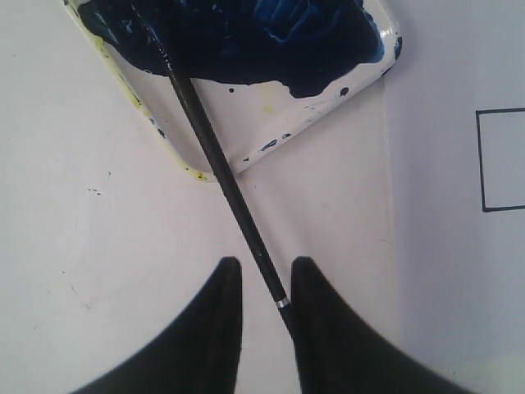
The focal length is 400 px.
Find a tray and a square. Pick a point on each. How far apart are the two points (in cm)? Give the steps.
Tray: pixel (256, 115), depth ≈ 29.7 cm
Square: pixel (500, 126), depth ≈ 32.5 cm
Offset in the image plane ≈ 19.4 cm
Depth offset = 32.5 - 29.7 = 2.8 cm
Distance = sqrt(offset in the image plane^2 + depth offset^2) = sqrt(19.4^2 + 2.8^2) = 19.6 cm
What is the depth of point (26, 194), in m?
0.277
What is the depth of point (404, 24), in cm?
31.6
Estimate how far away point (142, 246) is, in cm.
28.6
